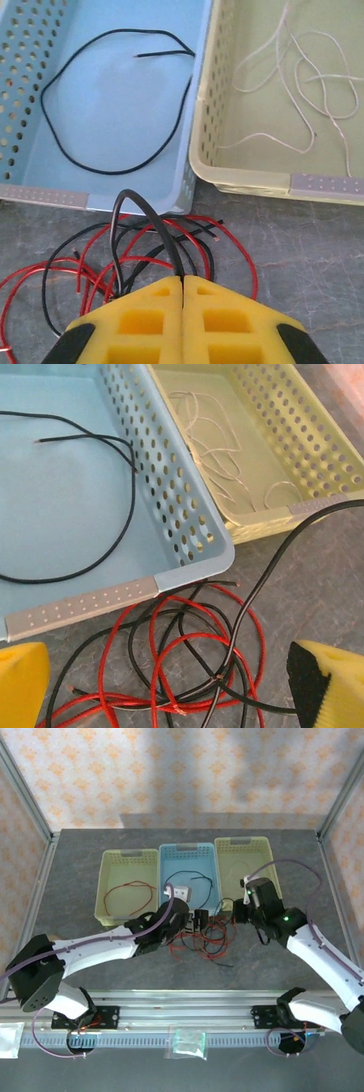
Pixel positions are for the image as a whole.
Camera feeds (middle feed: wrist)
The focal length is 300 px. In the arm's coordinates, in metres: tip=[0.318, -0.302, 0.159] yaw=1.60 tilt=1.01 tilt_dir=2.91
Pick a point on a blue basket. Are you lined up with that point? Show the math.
Blue basket: pixel (82, 605)
Where the gripper would land if lowered straight down: (93, 687)
Error right in the image ≈ -0.022 m
Error up in the image ≈ 0.033 m
Image right, in the arm's axes = (cos(yaw), sin(yaw)) = (cos(1.60), sin(1.60)) = (-0.029, 1.000)
Image up, in the arm's axes = (-sin(yaw), cos(yaw)) = (-1.000, -0.029)
Move = error right × image right + error up × image up = -0.022 × (-0.029, 1.000) + 0.033 × (-1.000, -0.029) = (-0.032, -0.023) m
Target = tip + move = (0.318, -0.302) + (-0.032, -0.023) = (0.286, -0.325) m
Distance to move = √((-0.032)² + (-0.023)²) = 0.039 m
Lined up (within 0.02 m)? 0.039 ≥ 0.02, so no
